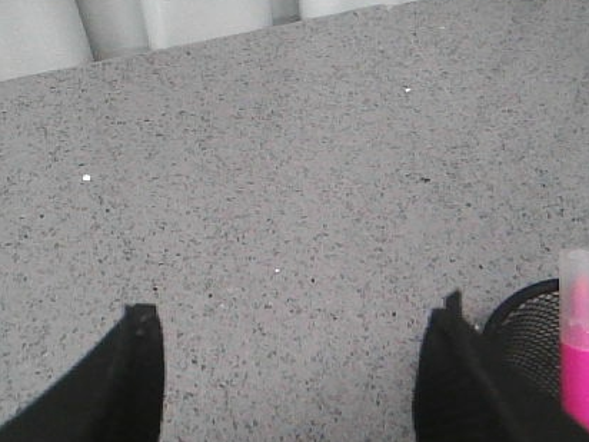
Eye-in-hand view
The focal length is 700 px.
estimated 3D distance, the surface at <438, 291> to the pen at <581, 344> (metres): 0.163
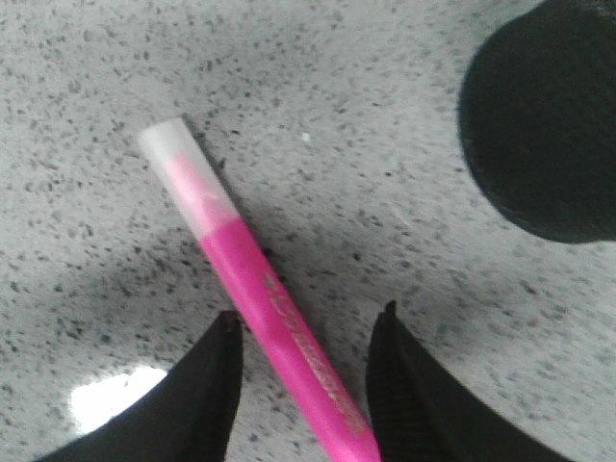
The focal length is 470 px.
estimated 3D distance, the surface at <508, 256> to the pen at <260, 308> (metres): 0.088
